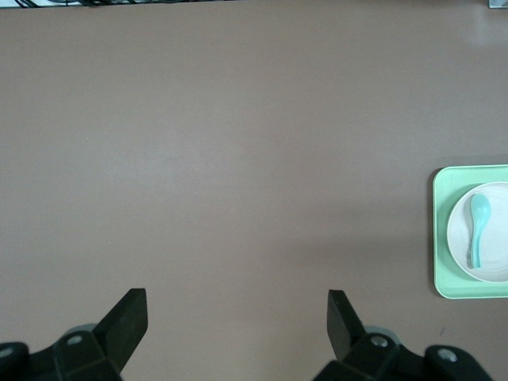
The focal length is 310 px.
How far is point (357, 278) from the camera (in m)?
0.620
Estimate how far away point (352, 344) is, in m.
0.112
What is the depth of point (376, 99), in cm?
61.2
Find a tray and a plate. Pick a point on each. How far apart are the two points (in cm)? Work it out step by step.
Tray: at (454, 182), depth ≈ 61.0 cm
Plate: at (493, 270), depth ≈ 61.2 cm
Difference across the image ≈ 19.4 cm
Depth difference = 61.2 - 61.0 = 0.2 cm
Distance = sqrt(difference across the image^2 + depth difference^2) = sqrt(19.4^2 + 0.2^2) = 19.4 cm
